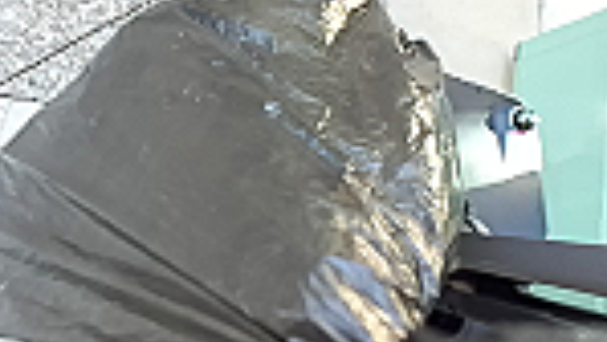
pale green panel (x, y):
(x=588, y=128)
